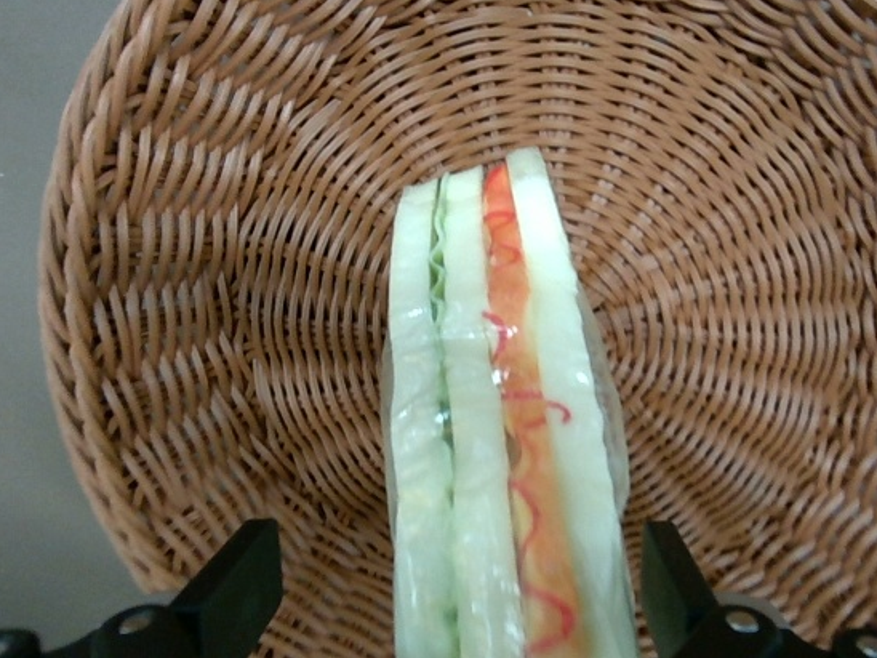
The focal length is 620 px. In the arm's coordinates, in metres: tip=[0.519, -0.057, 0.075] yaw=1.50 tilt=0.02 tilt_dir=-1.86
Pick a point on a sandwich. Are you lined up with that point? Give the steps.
Sandwich: at (503, 453)
Where the gripper would land: (465, 532)
Offset right in the picture ≈ 0.011 m
Offset up in the picture ≈ 0.032 m
Picture right, in the arm's axes = (cos(yaw), sin(yaw)) = (cos(1.50), sin(1.50)) = (0.071, 0.997)
Picture up, in the arm's axes = (-sin(yaw), cos(yaw)) = (-0.997, 0.071)
Move = offset right × picture right + offset up × picture up = 0.011 × (0.071, 0.997) + 0.032 × (-0.997, 0.071) = (-0.031, 0.013) m
New position = tip + move = (0.519, -0.057) + (-0.031, 0.013) = (0.488, -0.044) m
Length of the move = √((-0.031)² + 0.013²) = 0.034 m
Lined up (within 0.02 m)? 0.034 ≥ 0.02, so no
